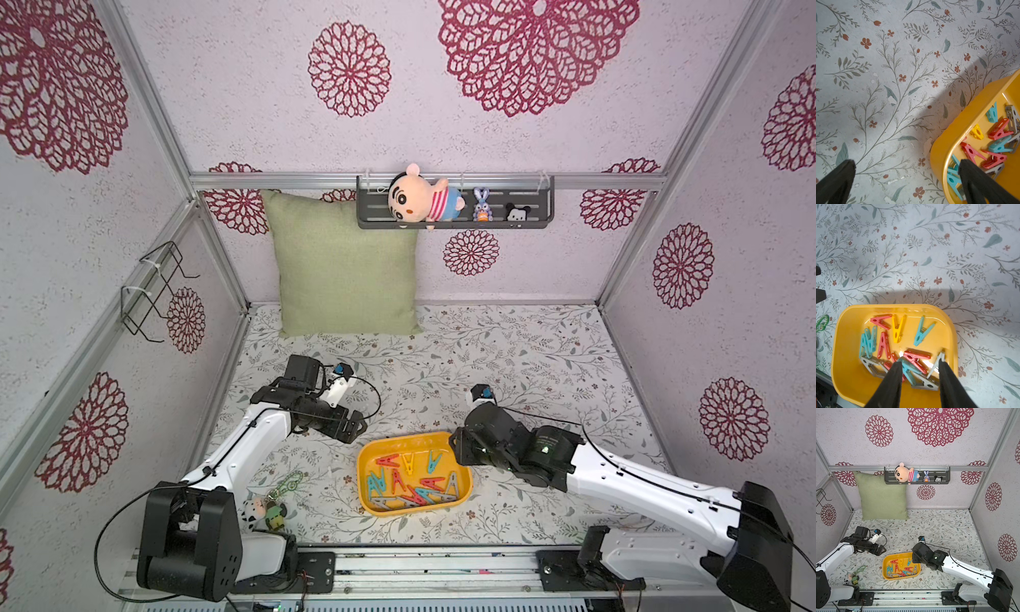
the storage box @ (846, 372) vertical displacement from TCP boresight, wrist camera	down 0.145 meters
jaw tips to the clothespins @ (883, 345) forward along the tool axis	0.127 meters
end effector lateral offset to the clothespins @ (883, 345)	left 0.083 meters
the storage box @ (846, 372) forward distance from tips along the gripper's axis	0.095 meters
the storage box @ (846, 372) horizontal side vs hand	left
